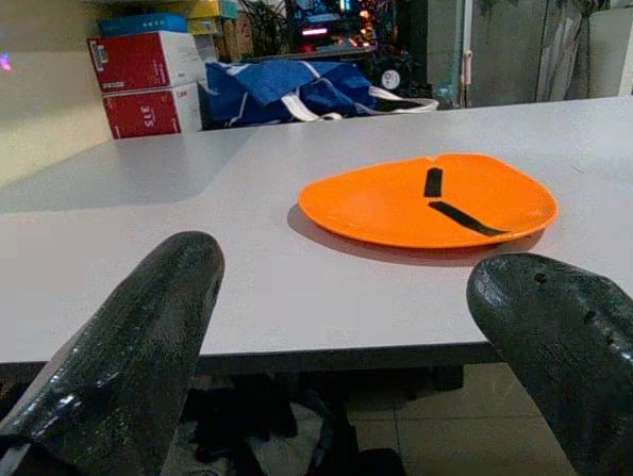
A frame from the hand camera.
(1) Next: the point at [286, 97] or the point at [568, 445], which is closer to the camera?
Solution: The point at [568, 445].
(2) The point at [297, 475]: more than 55 inches from the lens or not?
Solution: No.
(3) Please report the distance between the lens and the point at [590, 397]. I need it in inches.
Solution: About 2.6 inches.
